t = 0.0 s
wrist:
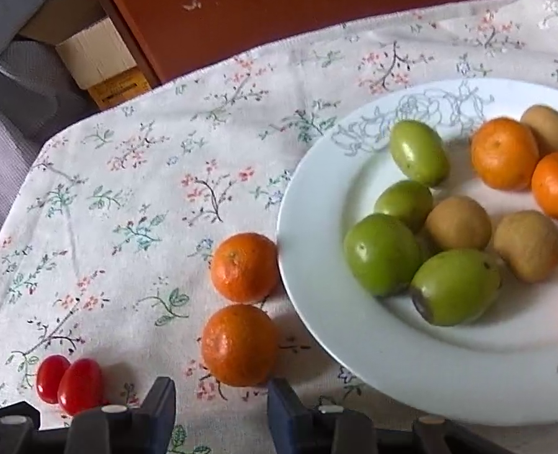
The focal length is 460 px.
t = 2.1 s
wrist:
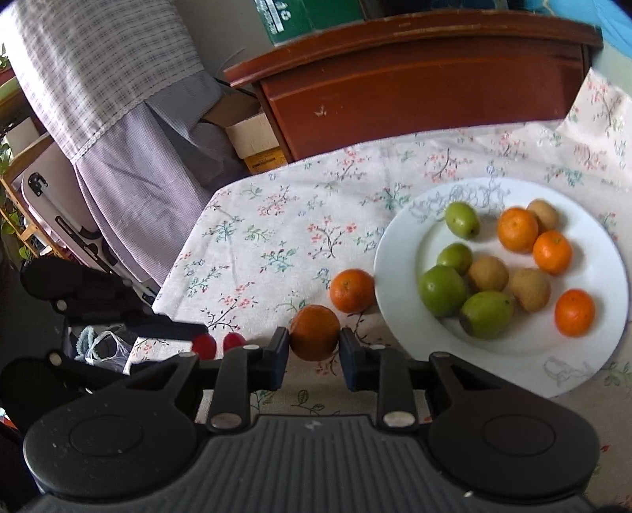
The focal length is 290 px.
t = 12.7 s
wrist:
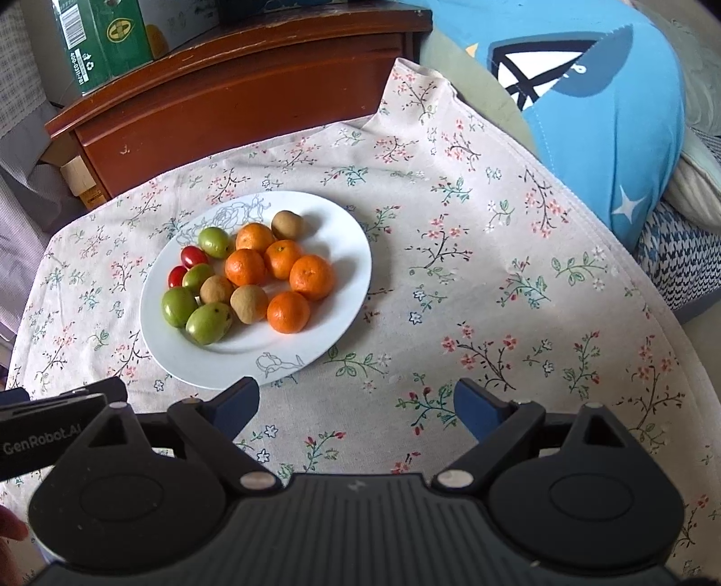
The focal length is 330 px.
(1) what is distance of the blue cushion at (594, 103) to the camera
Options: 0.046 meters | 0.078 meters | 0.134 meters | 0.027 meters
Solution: 0.134 meters
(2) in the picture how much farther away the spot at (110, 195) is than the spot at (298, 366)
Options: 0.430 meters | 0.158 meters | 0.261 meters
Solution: 0.158 meters
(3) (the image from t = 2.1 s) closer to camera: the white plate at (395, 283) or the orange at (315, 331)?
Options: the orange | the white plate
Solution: the orange
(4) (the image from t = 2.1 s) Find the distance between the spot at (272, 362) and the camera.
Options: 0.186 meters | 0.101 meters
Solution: 0.101 meters
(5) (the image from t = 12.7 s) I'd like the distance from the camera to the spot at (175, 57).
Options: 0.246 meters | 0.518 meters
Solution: 0.246 meters
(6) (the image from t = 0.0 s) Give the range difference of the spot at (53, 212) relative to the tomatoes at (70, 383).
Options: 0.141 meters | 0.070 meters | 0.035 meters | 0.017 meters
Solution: 0.141 meters
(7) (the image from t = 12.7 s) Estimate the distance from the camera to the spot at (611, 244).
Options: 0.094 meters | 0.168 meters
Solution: 0.168 meters
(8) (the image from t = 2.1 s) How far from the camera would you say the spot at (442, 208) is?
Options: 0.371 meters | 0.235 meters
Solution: 0.235 meters
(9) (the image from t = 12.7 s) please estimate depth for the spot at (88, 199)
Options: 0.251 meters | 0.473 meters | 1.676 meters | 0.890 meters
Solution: 0.473 meters
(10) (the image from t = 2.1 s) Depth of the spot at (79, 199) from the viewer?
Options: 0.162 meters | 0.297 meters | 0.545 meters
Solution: 0.545 meters
